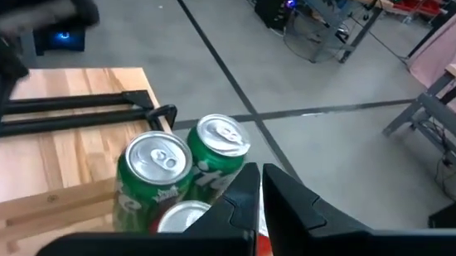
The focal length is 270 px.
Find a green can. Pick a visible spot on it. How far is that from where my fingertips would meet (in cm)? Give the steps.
Where the fingertips would meet: pixel (265, 176), depth ≈ 10.9 cm
Green can: pixel (154, 165), depth ≈ 21.9 cm
Ahead = object depth - fingertip depth = 21.9 - 10.9 = 11.0 cm
Right of the fingertips ≈ -7.9 cm
Down from the fingertips ≈ 1.0 cm
Distance = √(ahead² + right² + down²) = √(11.0² + (-7.9)² + 1.0²) = 13.6 cm
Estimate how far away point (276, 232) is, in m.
0.083
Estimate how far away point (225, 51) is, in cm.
258.3
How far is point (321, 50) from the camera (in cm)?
305.3
